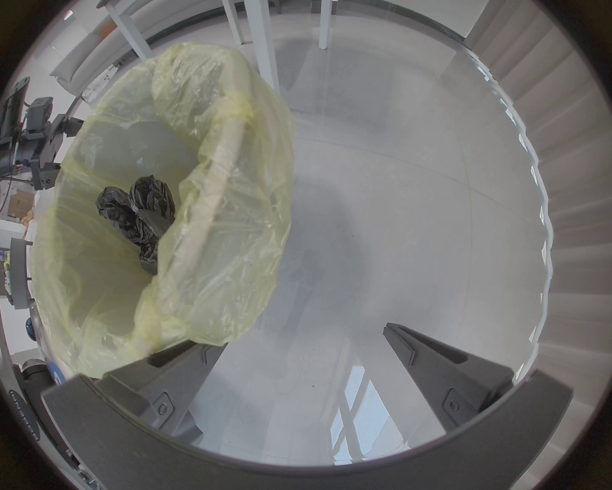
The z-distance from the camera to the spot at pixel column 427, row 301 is 25.5 cm.
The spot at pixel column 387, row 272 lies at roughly 25.9 cm from the camera.
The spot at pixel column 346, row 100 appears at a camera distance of 24.8 cm.
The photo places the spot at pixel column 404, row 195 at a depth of 25.0 cm.
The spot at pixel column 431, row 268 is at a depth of 25.2 cm.
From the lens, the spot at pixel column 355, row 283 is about 26.5 cm away.
